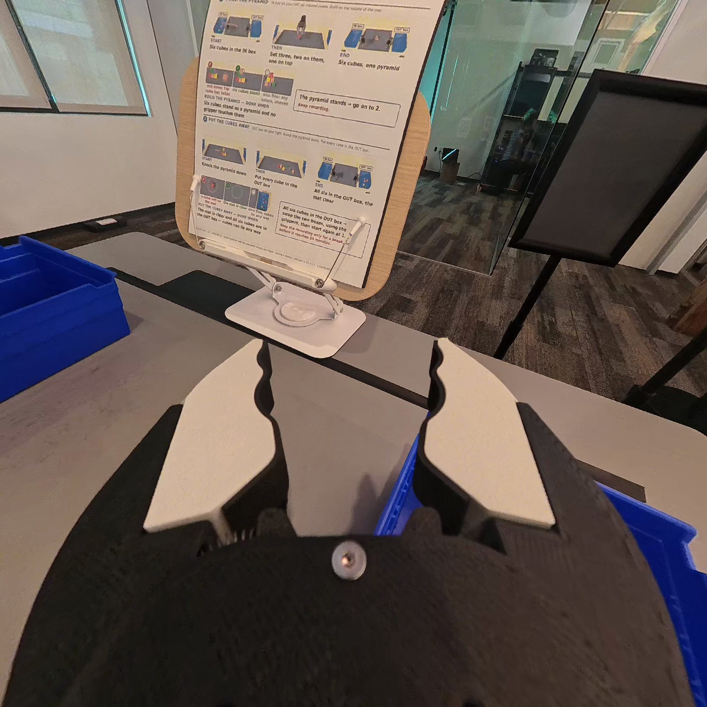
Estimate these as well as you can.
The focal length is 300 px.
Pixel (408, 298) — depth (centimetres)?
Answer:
I'd say 213.4 cm.
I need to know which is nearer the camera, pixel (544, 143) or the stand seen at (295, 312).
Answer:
It looks like the stand seen at (295, 312) is nearer.
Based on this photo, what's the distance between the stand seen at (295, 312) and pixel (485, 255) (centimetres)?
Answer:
I get 296.5 cm.
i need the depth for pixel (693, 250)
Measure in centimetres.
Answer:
282.9 cm, roughly.
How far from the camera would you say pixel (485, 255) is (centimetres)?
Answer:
Roughly 297.8 cm.
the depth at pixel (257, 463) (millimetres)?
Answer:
The depth is 71 mm.
